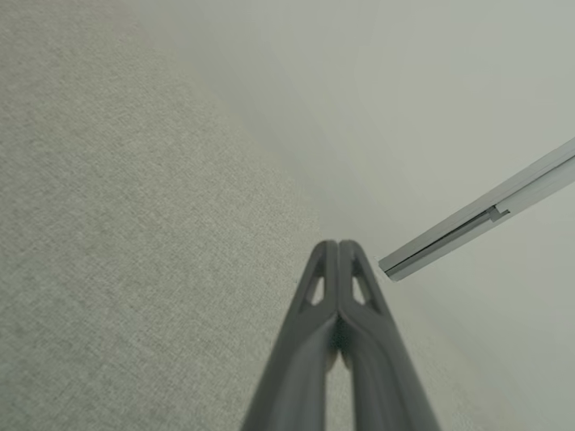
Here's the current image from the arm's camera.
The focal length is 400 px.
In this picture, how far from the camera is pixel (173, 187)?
28.8 cm.

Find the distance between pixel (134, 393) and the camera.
18.8 cm.

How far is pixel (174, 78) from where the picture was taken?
38.9 cm.

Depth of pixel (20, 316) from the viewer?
17.8 cm.

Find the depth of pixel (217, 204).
30.8 cm.

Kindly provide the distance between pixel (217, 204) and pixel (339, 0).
47.7 cm.

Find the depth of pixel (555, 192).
62.4 cm.

